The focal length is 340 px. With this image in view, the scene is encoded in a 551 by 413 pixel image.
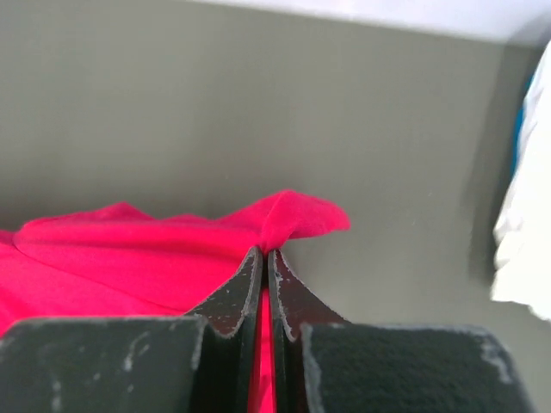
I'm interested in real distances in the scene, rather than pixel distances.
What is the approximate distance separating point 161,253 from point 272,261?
14.0 centimetres

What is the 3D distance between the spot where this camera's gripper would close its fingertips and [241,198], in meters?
0.15

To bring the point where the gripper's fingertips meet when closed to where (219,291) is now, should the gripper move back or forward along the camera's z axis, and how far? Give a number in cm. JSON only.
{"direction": "back", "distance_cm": 5.5}

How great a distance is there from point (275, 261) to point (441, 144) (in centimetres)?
23.4

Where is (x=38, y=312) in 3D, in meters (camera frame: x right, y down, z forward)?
(-0.176, 0.077, 0.247)

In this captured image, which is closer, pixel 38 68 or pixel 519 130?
pixel 519 130

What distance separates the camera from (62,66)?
32.7 centimetres

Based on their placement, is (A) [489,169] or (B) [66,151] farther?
(B) [66,151]

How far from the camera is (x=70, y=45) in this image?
329 millimetres

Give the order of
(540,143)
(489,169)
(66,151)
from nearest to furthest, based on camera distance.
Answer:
(540,143) → (489,169) → (66,151)

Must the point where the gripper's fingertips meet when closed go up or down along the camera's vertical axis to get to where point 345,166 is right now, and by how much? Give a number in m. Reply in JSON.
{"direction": "up", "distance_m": 0.058}

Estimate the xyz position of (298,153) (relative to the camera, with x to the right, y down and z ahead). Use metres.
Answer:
(0.020, -0.049, 0.300)

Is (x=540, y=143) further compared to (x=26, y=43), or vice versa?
(x=26, y=43)

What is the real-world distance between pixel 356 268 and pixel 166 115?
0.22m

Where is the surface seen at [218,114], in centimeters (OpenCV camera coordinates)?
(-5.3, -8.7, 30.9)

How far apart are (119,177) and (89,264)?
103mm

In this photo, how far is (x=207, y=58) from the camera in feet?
1.04

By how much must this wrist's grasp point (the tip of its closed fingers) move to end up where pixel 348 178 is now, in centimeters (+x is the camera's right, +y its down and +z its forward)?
(6.7, -4.7, 14.5)

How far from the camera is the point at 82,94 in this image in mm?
322

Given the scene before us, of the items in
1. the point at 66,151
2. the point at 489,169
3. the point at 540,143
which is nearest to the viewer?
the point at 540,143

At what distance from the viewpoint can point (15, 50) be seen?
0.33 m

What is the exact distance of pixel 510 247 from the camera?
0.797 ft

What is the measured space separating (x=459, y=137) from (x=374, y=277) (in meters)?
0.14

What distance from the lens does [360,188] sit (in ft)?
0.96

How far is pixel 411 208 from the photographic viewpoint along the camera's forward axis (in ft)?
0.94

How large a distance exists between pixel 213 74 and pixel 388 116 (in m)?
0.16

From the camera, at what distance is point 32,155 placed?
32.0 centimetres
